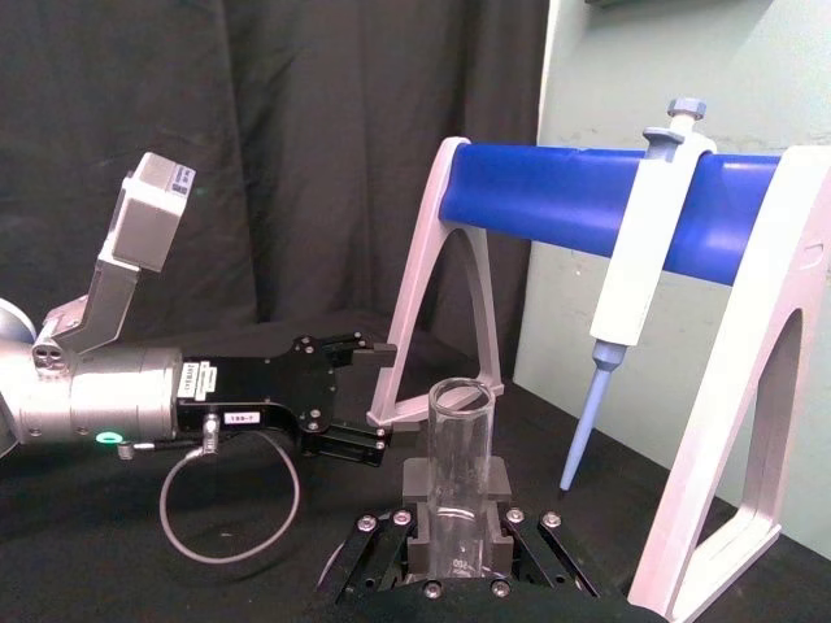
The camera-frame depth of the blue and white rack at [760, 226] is 25 centimeters.
